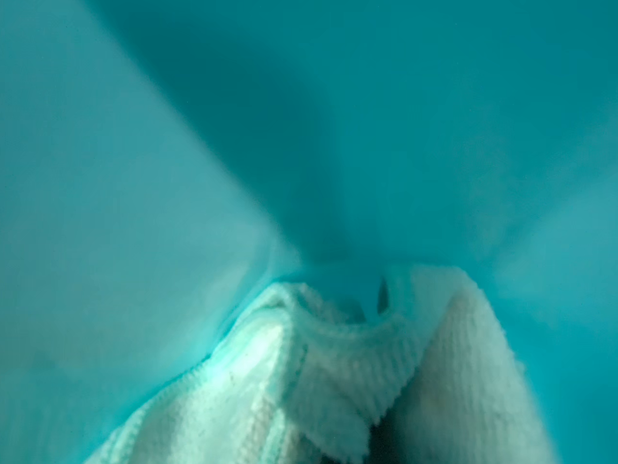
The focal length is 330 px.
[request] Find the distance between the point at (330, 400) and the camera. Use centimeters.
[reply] 8.3
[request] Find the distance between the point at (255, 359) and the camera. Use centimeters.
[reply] 10.3
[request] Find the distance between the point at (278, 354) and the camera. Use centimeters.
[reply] 9.4
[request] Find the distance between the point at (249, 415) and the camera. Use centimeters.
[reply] 9.4
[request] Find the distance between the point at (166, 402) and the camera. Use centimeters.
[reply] 11.8
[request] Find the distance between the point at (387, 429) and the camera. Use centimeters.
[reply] 8.0
